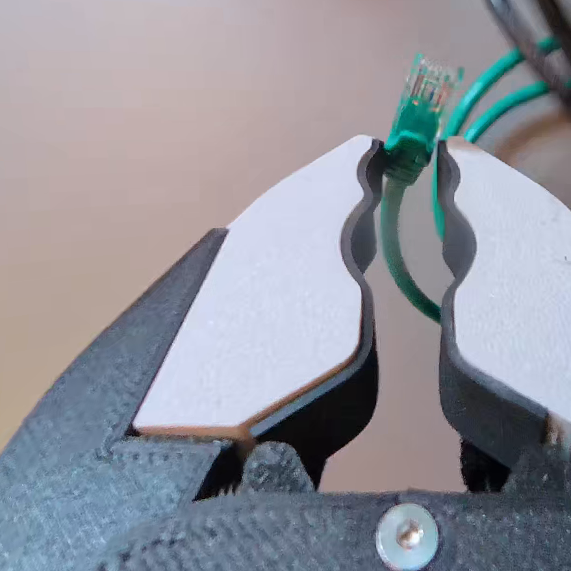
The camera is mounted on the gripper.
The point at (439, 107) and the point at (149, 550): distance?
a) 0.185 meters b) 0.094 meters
b
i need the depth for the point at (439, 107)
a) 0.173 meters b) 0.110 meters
b
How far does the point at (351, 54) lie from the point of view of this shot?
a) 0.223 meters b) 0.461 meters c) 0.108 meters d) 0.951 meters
a
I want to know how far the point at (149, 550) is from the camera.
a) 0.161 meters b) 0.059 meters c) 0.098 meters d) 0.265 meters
b
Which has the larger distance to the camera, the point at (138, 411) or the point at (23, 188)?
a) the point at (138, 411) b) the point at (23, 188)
b
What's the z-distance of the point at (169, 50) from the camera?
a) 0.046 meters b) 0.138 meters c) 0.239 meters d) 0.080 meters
c
